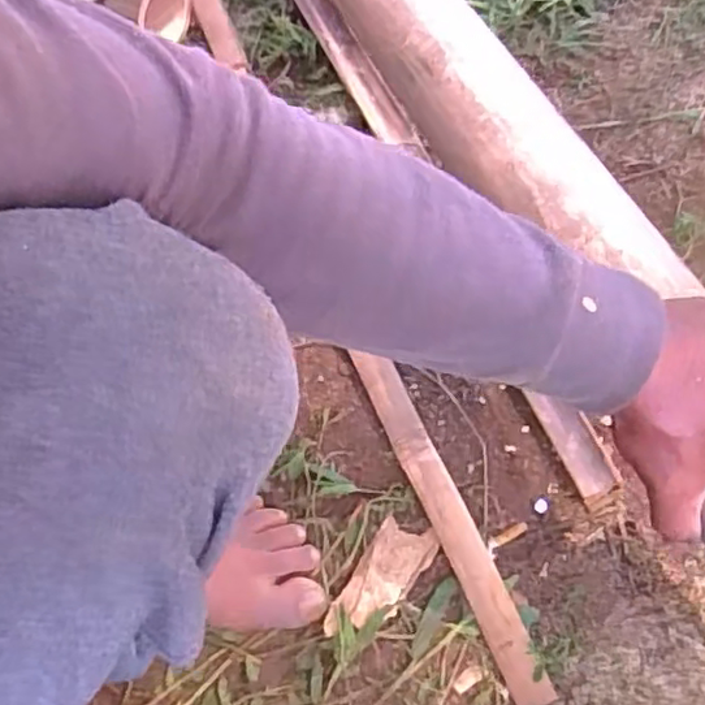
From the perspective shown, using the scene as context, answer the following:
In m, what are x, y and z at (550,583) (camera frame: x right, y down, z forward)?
(0.150, 0.175, 0.578)

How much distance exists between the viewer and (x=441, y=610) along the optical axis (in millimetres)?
566

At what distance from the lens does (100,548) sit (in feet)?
0.73

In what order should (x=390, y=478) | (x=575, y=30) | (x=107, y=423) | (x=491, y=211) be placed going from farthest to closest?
1. (x=575, y=30)
2. (x=390, y=478)
3. (x=491, y=211)
4. (x=107, y=423)

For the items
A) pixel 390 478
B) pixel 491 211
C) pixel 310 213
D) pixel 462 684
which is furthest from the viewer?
pixel 390 478

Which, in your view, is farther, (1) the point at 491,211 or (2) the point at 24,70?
(1) the point at 491,211

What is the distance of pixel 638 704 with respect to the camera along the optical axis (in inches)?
21.09

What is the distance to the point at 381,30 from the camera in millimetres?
598

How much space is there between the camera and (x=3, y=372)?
202mm

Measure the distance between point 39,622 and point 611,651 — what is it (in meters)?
0.44

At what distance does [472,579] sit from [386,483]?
10.2cm

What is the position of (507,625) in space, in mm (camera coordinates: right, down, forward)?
(112, 197, 551)

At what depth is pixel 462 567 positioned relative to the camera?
22.59 inches

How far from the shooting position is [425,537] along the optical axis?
0.60m

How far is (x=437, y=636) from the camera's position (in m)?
0.56

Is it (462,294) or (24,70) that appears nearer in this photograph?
(24,70)

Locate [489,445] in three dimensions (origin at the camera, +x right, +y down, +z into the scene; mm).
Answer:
(113, 77, 636)

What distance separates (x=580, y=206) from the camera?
461mm

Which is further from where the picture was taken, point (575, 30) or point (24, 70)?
point (575, 30)

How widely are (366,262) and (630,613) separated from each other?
0.39 m

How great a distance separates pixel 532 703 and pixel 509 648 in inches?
1.57

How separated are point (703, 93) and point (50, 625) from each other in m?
0.79

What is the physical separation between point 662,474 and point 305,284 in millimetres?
196
